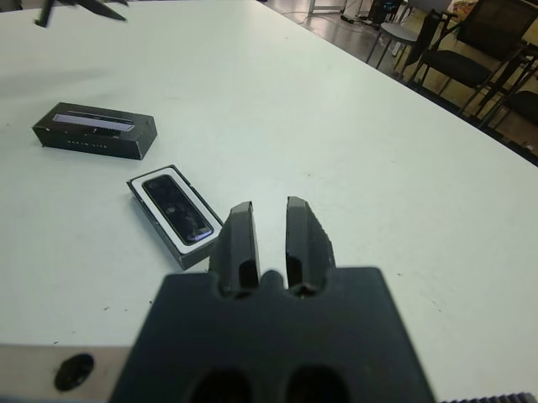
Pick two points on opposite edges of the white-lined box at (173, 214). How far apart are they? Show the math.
Real span ≈ 5.0 cm
Edges: (155, 227), (201, 196)
Span in pixels = sqrt((201 - 155)^2 + (227 - 196)^2) = 55 px
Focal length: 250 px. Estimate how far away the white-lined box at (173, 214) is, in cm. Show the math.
Depth = focal length * real span / span in pixels = 250 * 5.0 / 55 = 22.7 cm
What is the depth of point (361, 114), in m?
0.447
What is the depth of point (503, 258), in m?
0.294
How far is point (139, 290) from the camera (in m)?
0.208
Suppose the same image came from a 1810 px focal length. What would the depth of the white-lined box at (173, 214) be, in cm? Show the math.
Depth = focal length * real span / span in pixels = 1810 * 5.0 / 55 = 164.5 cm
